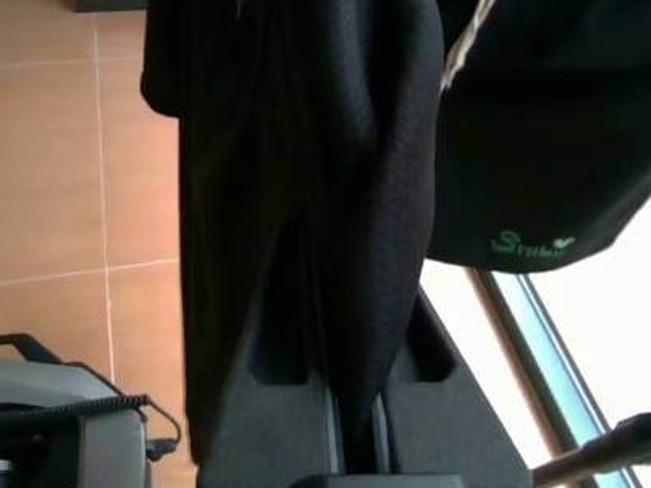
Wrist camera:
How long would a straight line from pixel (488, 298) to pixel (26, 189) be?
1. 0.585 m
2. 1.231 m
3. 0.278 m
2
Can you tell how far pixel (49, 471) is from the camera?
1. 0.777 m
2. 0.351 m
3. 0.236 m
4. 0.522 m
1
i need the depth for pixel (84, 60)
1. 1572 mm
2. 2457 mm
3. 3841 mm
1
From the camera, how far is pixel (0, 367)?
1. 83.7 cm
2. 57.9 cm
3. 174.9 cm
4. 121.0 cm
1
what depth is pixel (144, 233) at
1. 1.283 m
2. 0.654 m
1
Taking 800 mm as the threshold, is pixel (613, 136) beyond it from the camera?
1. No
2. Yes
1
